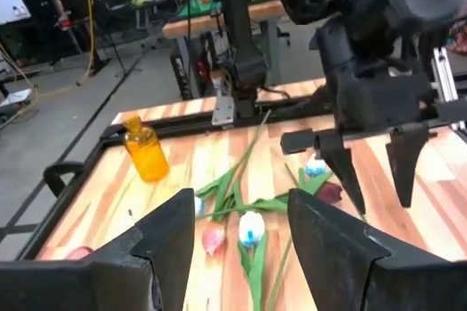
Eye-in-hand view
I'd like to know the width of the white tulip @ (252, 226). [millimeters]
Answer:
Around 34 millimeters
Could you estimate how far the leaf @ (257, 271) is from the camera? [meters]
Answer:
Around 0.358 meters
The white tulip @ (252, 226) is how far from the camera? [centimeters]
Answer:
Around 39.9 centimeters
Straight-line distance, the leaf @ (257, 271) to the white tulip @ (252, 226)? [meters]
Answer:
Around 0.061 meters
